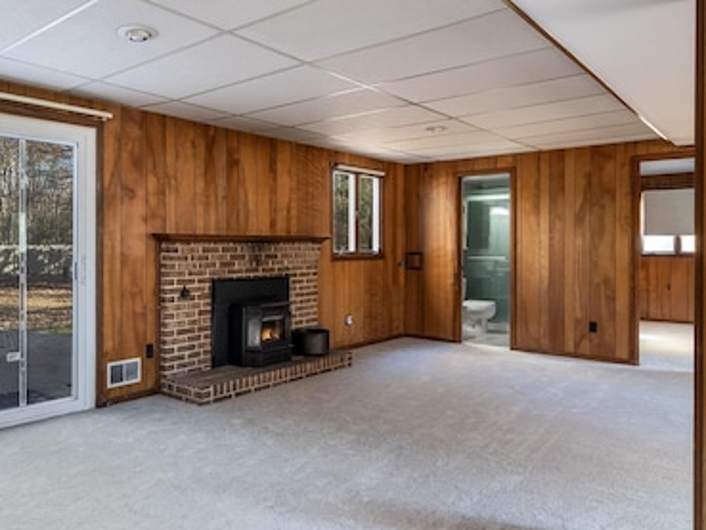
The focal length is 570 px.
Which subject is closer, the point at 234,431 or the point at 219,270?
the point at 234,431

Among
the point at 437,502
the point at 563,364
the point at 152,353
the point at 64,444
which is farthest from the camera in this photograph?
the point at 563,364

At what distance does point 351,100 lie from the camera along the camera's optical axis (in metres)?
4.36

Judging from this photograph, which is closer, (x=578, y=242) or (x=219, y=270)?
(x=219, y=270)

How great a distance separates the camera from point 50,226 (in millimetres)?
4002

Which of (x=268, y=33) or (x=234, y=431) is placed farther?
(x=234, y=431)

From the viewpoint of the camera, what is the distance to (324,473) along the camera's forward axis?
10.3 feet

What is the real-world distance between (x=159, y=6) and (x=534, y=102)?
302cm

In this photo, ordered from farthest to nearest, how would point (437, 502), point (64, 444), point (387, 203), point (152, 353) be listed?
point (387, 203)
point (152, 353)
point (64, 444)
point (437, 502)

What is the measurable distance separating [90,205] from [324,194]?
2927 mm

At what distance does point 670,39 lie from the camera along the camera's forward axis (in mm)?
3013

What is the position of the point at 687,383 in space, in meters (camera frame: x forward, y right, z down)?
(5.42, 2.91, 1.04)

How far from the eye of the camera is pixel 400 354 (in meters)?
6.61

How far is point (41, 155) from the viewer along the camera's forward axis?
13.0ft

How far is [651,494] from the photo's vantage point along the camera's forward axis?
306 cm

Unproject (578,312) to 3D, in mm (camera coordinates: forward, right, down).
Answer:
(6691, 2468, 526)

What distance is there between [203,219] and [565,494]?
3565mm

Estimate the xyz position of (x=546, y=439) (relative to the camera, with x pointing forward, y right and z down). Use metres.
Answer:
(3.87, 1.22, 1.12)

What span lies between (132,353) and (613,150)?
535 cm

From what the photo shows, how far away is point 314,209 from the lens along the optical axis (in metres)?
6.43

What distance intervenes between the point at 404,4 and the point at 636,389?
13.5ft

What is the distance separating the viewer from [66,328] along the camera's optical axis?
4.18 m

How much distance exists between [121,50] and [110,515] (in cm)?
248
